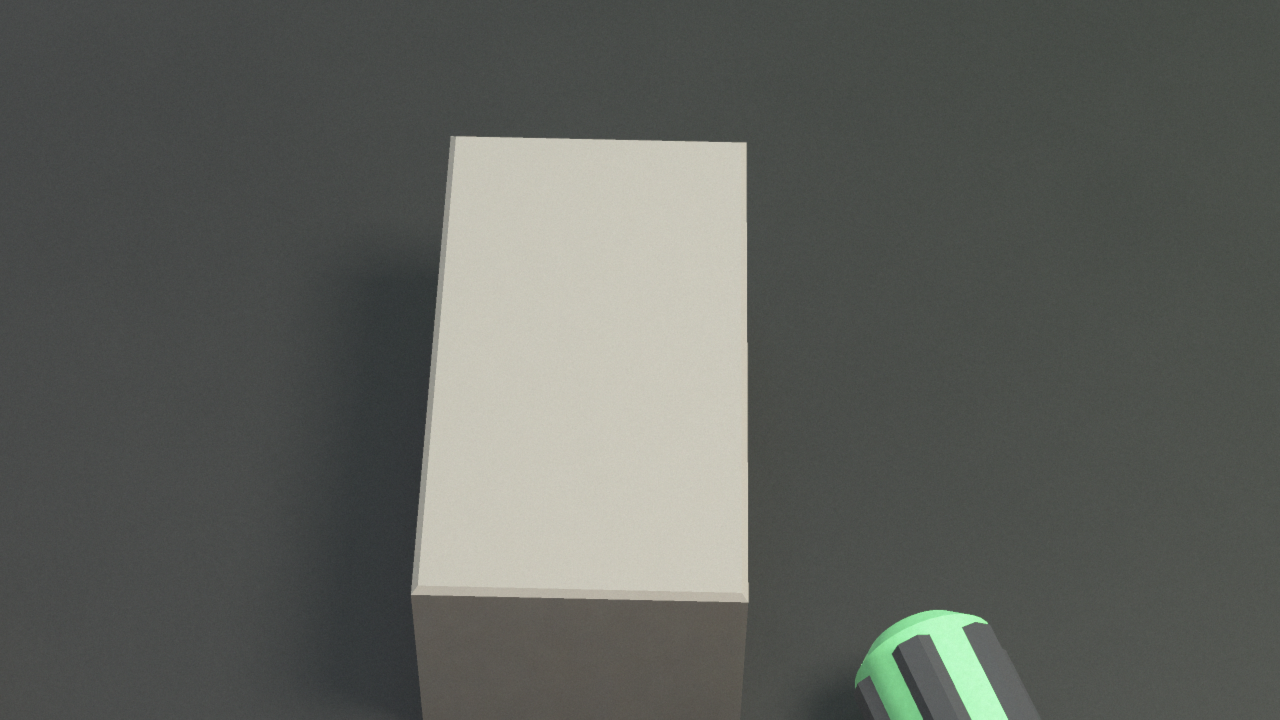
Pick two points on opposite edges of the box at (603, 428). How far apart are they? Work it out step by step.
Actual span: about 4.0 cm
Opposite edges: (425, 428), (747, 428)
Apparent span = 747 - 425 = 322 px
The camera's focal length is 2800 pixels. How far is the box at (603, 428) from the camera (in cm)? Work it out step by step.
Distance = focal length * actual span / apparent span = 2800 * 4.0 / 322 = 34.8 cm
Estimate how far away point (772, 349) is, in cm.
39.4
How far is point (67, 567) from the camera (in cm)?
37.0
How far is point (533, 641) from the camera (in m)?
0.340
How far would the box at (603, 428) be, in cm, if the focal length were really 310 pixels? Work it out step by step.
Distance = focal length * actual span / apparent span = 310 * 4.0 / 322 = 3.9 cm
